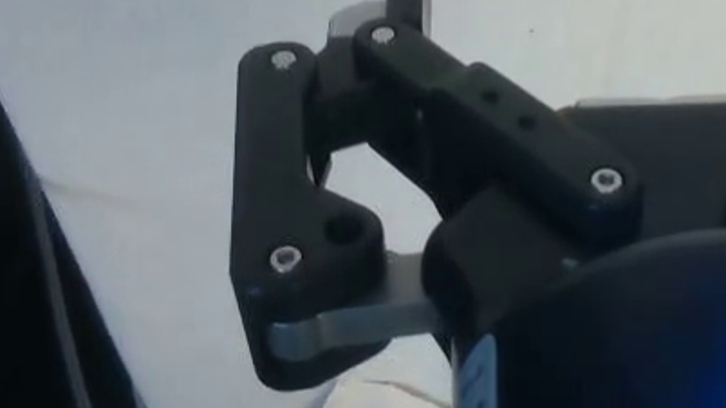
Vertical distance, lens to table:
0.378 m.
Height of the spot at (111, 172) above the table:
0.000 m.
